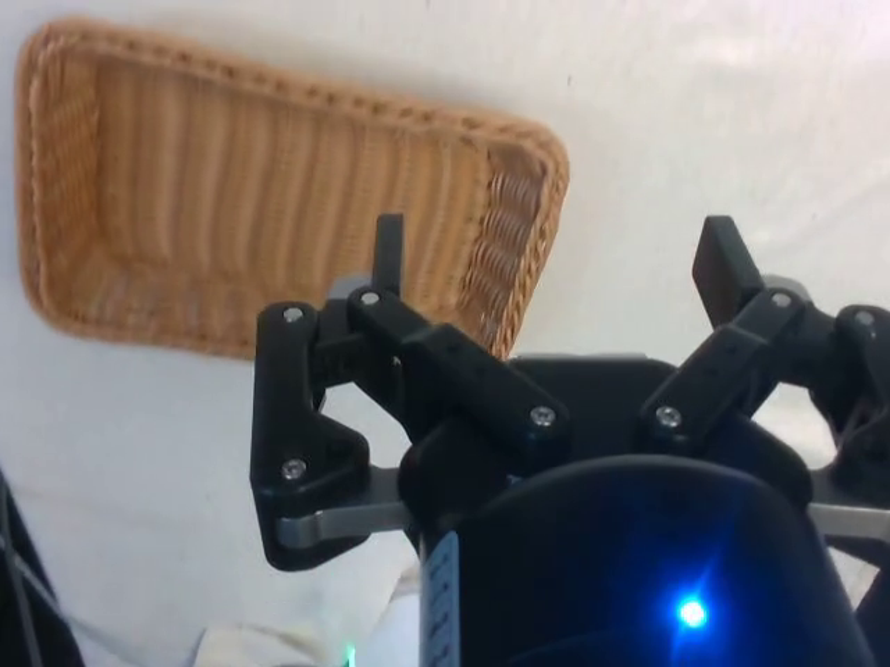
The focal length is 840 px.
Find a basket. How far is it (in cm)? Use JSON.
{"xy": [266, 209], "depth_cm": 53.6}
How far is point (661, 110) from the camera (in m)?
0.525
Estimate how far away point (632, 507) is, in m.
0.112
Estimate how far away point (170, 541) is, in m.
0.745
